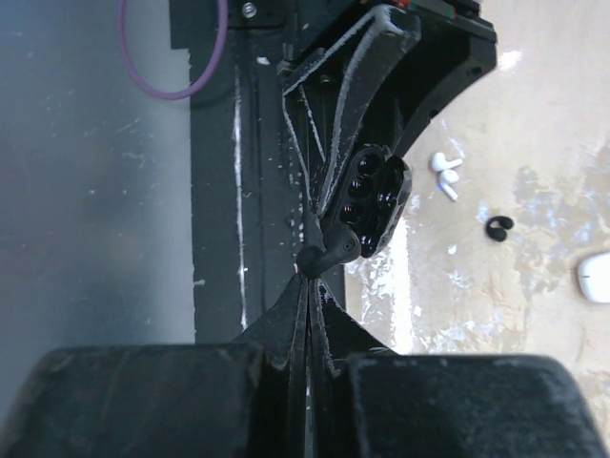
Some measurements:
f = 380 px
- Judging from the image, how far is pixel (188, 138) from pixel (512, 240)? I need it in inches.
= 13.3
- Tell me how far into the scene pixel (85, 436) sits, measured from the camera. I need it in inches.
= 1.2
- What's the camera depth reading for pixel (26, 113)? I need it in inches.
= 14.8
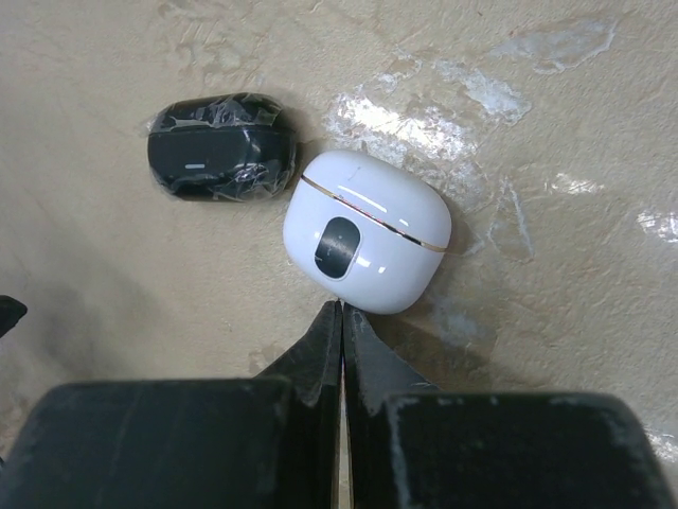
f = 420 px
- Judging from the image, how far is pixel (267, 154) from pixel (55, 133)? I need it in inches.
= 6.7
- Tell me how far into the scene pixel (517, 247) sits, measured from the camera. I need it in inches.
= 4.9
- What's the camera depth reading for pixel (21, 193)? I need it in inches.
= 10.0
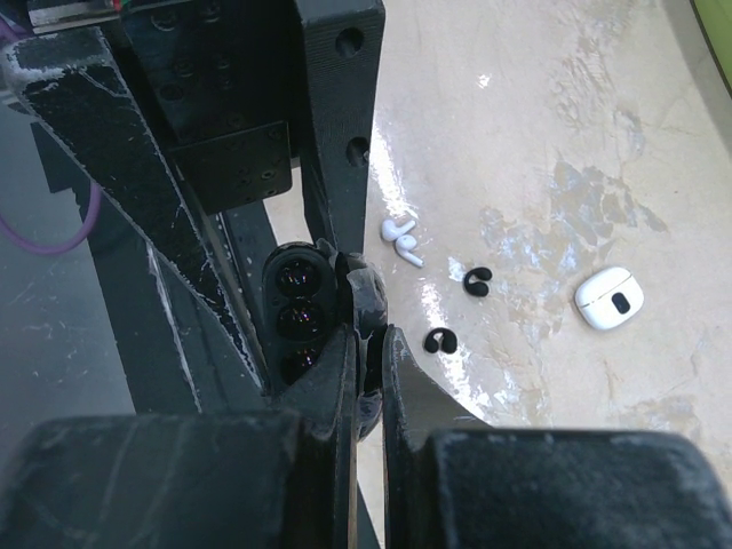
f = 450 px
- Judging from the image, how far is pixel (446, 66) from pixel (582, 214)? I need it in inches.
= 7.3
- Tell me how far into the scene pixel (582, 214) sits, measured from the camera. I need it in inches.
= 15.9
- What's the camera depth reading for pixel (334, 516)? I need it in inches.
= 2.5
